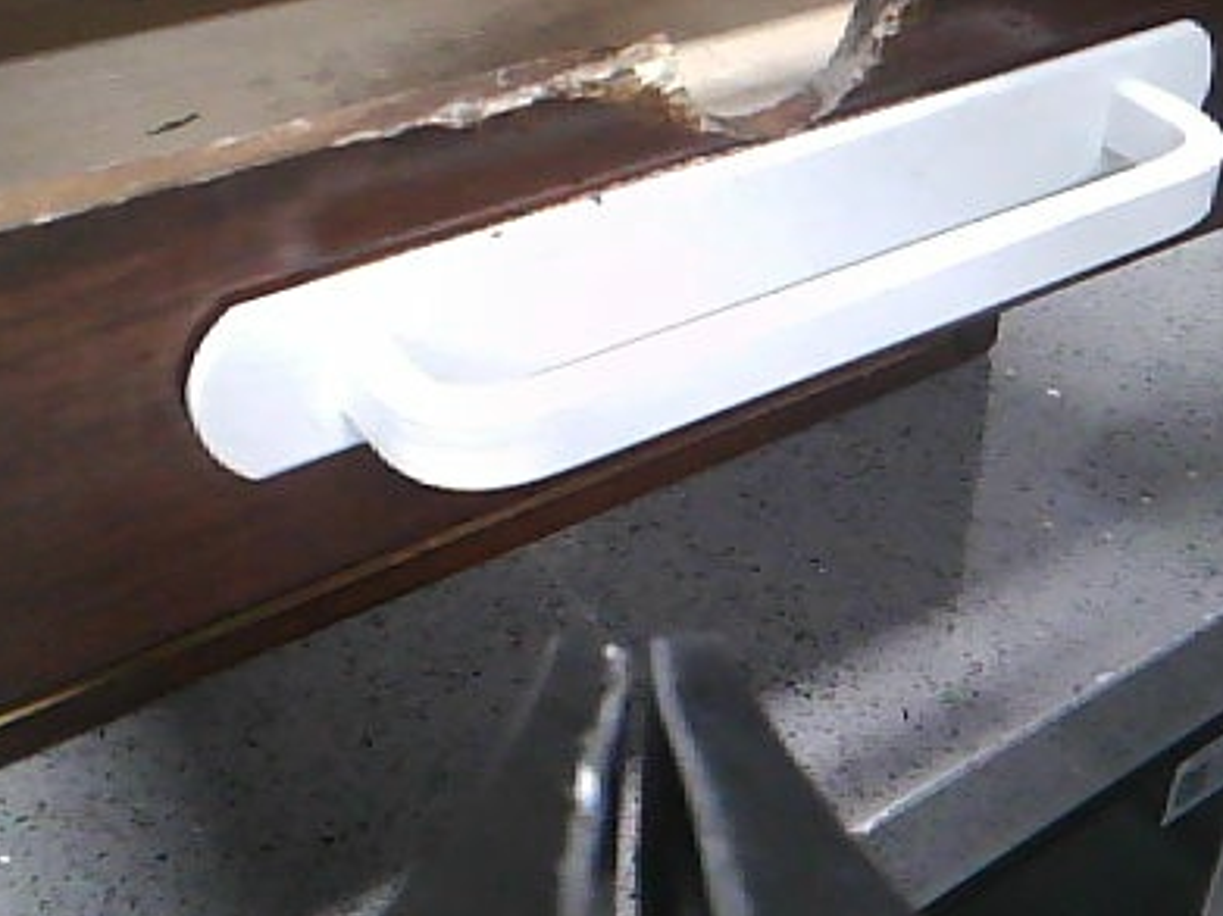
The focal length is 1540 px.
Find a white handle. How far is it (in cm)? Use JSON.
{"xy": [442, 354], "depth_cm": 23.4}
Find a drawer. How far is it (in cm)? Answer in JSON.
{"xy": [14, 104], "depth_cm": 37.6}
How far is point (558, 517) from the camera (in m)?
0.43
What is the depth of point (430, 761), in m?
0.37
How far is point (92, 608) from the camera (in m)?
0.23
